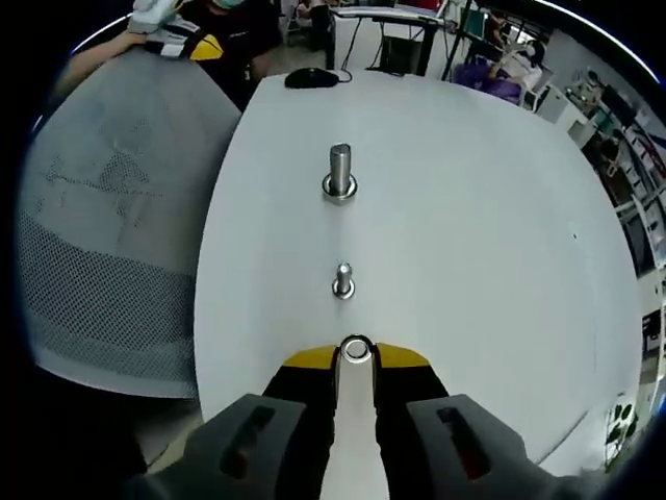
Tell me the distance from the viewpoint to point (x=452, y=190). No need to be exact. Tell me briefly. Point (x=452, y=190) lies at roughly 25 cm from the camera.
Estimate the camera's range to point (x=311, y=283). No need to be exact. Tell me briefly. The distance between the lens and point (x=311, y=283) is 20 cm.
Depth reading at point (x=280, y=182)? No need to be exact. Tell me briefly. Seen from the camera, point (x=280, y=182) lies at a depth of 25 cm.
How far away does point (x=175, y=176) sit from the point where this was shot? No need to be exact. Tell me briefly. Point (x=175, y=176) has a depth from the camera of 21 cm.
